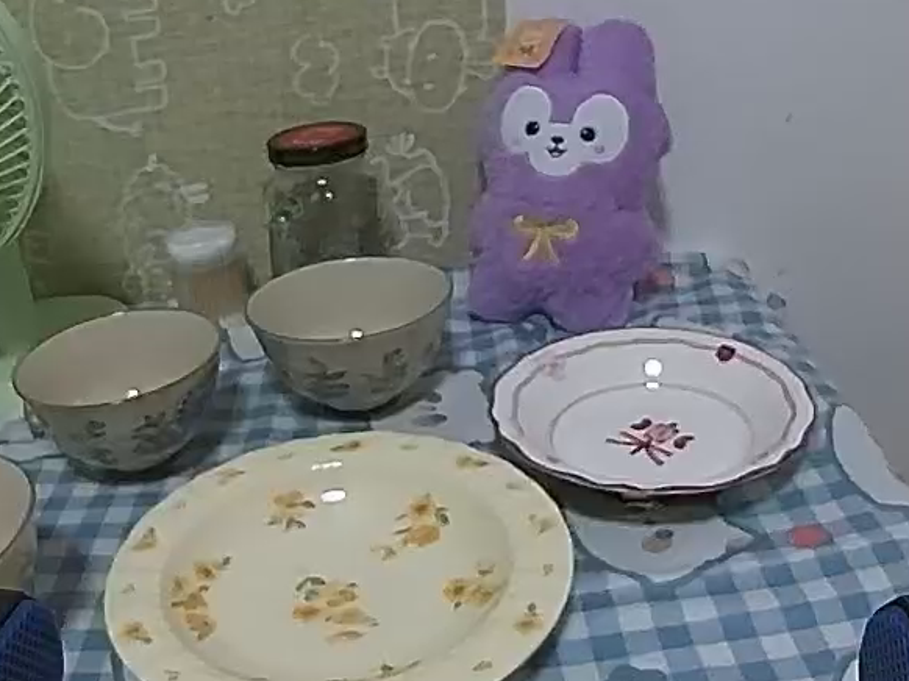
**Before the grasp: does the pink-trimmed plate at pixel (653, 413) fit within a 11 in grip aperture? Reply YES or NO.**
YES

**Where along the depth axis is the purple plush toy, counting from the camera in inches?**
25.6 in

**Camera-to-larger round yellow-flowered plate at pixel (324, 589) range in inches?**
17.2 in

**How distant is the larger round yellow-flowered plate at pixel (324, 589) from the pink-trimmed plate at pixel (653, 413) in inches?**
8.8 in

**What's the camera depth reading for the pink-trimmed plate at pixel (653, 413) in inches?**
21.8 in

